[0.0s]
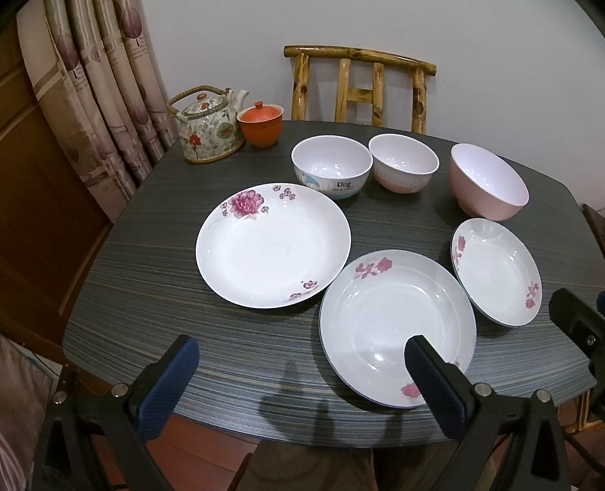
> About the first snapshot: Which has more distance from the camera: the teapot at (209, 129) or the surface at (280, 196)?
the teapot at (209, 129)
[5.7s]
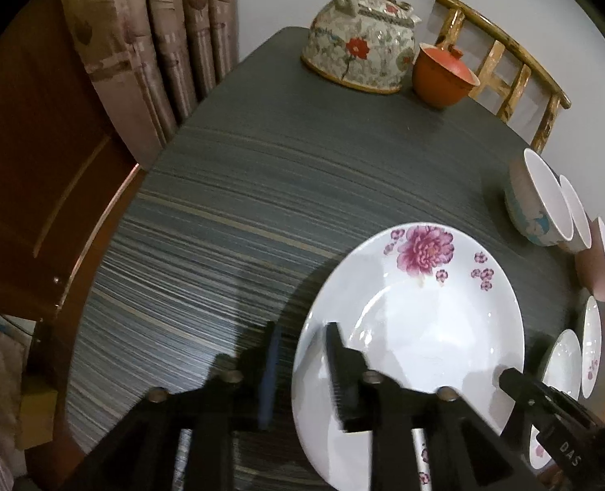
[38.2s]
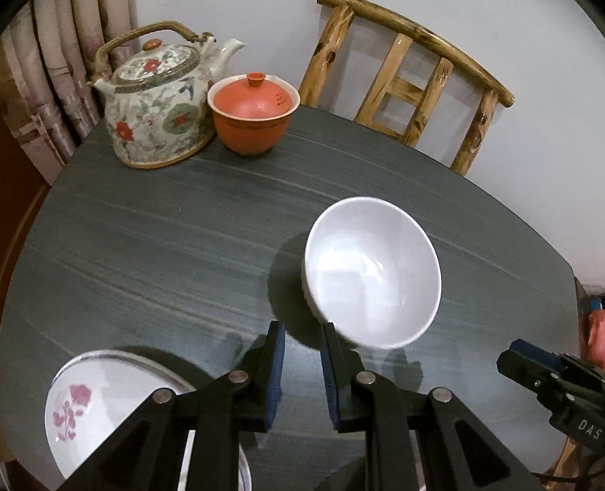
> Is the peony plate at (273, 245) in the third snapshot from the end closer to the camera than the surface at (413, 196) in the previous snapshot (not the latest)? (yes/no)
no
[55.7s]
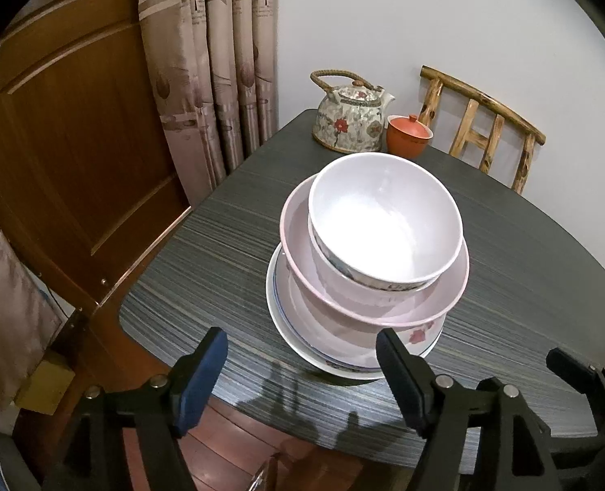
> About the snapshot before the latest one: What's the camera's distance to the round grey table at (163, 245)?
around 0.196 m
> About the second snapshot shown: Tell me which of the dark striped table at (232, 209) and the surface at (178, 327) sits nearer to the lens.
the surface at (178, 327)
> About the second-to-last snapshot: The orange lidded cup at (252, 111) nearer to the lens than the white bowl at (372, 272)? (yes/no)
yes
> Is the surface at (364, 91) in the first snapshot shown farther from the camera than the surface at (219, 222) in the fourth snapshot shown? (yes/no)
yes
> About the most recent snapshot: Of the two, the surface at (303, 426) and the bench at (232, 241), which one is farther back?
the bench at (232, 241)
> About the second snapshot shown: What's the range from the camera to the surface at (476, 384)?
around 0.133 m
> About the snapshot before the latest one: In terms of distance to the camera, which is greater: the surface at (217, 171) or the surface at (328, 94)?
the surface at (328, 94)
